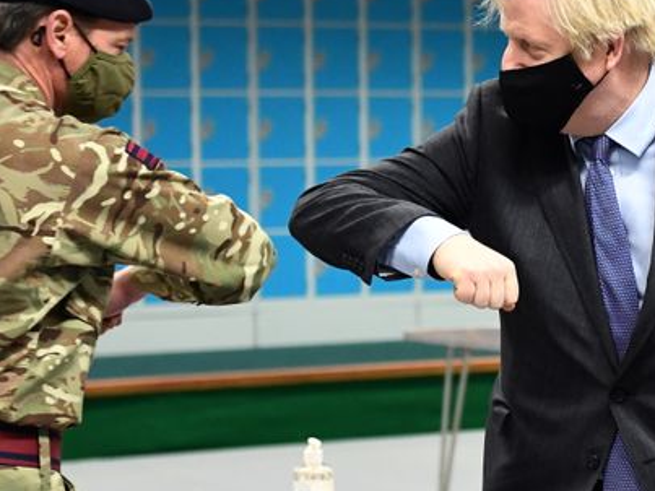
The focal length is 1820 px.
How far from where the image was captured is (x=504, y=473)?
2130 mm

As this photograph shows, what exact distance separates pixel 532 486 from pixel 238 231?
1.63 feet

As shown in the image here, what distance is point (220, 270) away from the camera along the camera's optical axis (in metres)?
2.28

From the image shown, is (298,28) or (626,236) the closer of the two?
(626,236)

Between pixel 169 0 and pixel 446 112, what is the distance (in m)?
1.88

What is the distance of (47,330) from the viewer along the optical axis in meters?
2.26

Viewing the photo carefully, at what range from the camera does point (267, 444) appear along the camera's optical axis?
8.68 meters

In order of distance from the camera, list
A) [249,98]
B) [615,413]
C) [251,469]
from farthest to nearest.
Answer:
[249,98]
[251,469]
[615,413]

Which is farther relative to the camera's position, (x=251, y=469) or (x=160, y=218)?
(x=251, y=469)

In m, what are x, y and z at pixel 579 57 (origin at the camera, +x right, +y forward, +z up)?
(0.29, 2.07, 0.21)

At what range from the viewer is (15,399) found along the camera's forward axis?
2.20 m

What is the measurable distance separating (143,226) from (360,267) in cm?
32

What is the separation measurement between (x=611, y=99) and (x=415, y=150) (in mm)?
254

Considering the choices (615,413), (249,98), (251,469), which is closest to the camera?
(615,413)

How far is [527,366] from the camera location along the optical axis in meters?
2.11

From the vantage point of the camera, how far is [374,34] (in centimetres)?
1094

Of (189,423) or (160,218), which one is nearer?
(160,218)

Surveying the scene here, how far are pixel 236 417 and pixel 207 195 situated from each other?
6.34 meters

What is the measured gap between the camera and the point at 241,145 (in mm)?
10579

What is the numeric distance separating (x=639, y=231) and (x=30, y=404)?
2.50 feet

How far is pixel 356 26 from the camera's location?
10884 mm

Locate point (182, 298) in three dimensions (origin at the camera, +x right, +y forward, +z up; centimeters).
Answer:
(-19, 233, -7)

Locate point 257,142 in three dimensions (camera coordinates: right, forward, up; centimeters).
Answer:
(-41, 1062, 60)
